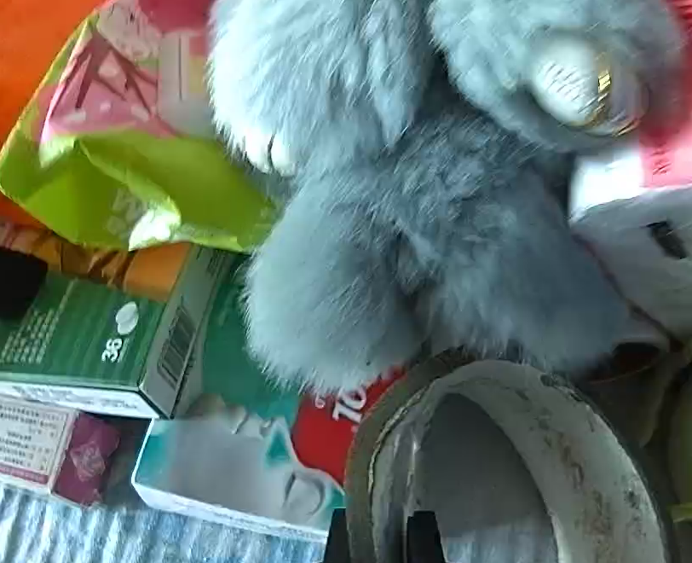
Operator: Can you estimate how far the spot at pixel (140, 351) is from the tape roll located at (522, 489)?
Robot: 11.9 centimetres.
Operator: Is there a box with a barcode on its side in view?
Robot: Yes, there is a box with a barcode on its side.
Operator: the spot at pixel (311, 309) further from lens than the green box located at (70, 336)
True or false?
Robot: False.
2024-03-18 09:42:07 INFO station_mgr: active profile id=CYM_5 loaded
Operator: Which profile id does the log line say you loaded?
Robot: CYM_5
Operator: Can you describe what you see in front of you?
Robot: A fluffy grey-blue toy sits among several boxes, a shiny green and pink package and a round hollow ring, with a striped blue and white cloth underneath.
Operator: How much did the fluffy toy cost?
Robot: Can't tell from the photo.
